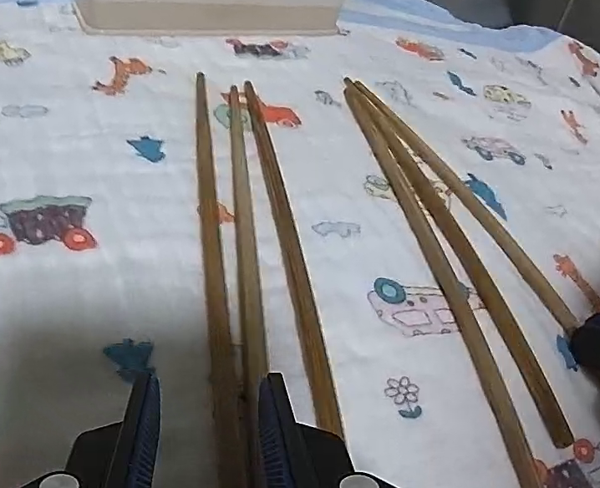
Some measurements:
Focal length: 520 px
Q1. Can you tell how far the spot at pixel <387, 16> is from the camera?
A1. 0.454 m

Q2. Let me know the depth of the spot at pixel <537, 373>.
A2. 0.189 m

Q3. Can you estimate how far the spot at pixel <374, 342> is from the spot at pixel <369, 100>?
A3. 0.171 m

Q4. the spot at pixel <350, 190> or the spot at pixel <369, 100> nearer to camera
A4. the spot at pixel <350, 190>

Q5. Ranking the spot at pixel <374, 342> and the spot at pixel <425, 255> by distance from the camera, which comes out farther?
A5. the spot at pixel <425, 255>

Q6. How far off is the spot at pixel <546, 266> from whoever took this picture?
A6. 0.247 m

